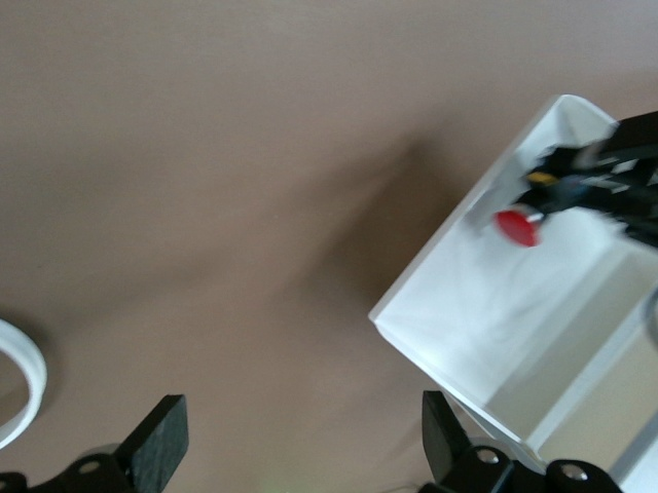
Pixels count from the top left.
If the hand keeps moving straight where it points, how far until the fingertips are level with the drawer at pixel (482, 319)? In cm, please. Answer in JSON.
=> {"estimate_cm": 24.2}
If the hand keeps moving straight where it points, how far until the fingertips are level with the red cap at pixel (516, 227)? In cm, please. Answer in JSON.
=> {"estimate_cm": 18.7}
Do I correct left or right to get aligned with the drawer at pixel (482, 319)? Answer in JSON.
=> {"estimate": "right"}
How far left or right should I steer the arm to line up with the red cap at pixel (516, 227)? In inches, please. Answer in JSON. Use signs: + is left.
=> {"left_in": -6.7}
